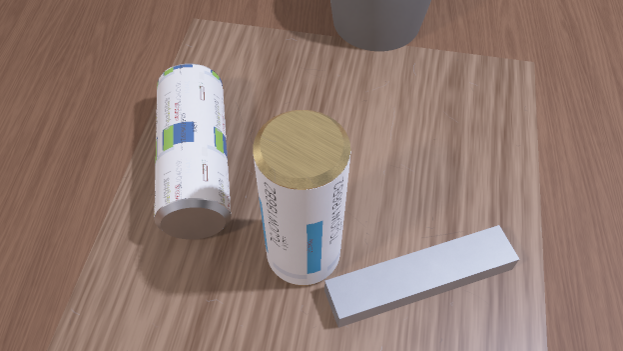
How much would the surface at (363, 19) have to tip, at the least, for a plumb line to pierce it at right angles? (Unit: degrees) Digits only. 83
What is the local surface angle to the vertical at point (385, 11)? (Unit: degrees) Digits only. 6
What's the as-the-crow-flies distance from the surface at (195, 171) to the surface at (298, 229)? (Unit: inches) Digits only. 4.0
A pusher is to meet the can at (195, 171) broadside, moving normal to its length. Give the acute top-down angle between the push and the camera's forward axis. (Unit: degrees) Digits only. 82
